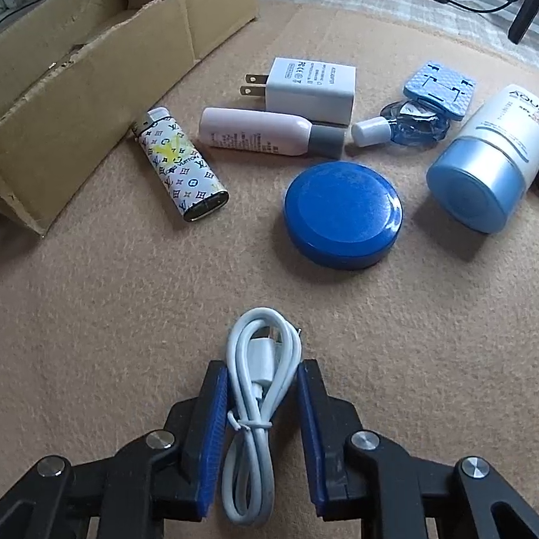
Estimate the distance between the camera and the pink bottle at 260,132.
16.3 cm.

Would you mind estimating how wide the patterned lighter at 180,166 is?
2.3 cm.

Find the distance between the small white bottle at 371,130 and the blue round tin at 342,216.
5.8 cm.

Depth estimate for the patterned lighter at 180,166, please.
16.4 cm.

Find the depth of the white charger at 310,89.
16.8 cm.

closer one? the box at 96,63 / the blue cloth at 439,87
The box.

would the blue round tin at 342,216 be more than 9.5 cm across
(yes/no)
No.

